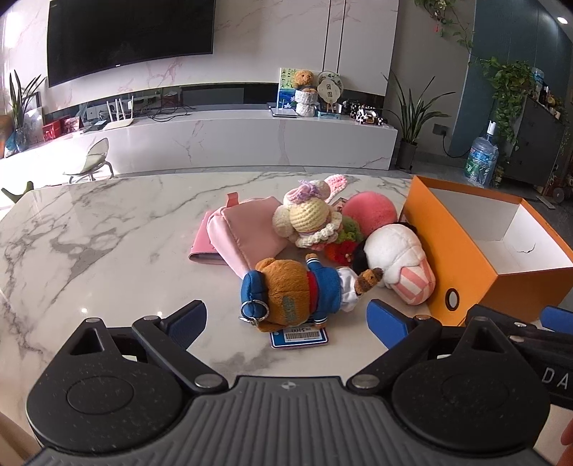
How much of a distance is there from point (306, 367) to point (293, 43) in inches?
68.20

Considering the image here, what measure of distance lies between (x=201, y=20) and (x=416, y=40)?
1466 mm

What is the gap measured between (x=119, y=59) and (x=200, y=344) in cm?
171.1

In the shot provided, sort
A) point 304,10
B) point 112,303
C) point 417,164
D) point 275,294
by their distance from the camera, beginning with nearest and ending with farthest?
point 275,294
point 112,303
point 304,10
point 417,164

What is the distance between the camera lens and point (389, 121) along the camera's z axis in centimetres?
175.8

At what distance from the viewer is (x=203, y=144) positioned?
4.673 feet

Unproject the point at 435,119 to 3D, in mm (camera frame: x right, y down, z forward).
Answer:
(1217, -989, 1801)

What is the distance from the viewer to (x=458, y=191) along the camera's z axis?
36.7 centimetres

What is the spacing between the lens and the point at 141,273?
0.317 metres

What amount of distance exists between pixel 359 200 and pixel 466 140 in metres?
2.356

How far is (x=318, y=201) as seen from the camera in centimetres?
30.9

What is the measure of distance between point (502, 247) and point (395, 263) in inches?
13.61

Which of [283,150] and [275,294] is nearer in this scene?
[275,294]

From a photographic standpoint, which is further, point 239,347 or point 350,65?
point 350,65

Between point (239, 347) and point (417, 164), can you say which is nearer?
point (239, 347)

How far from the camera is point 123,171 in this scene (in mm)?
1415

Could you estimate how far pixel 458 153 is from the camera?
2.000 metres

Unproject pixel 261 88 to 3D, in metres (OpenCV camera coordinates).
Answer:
(-0.172, -0.975, 1.521)

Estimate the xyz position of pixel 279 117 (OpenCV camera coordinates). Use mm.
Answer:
(-47, -702, 1427)

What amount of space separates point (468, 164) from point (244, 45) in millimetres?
1966

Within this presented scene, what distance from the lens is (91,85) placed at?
120.5 cm

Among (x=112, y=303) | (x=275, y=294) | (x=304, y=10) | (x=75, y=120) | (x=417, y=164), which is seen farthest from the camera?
(x=417, y=164)

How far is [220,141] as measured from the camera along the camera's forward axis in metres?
1.436
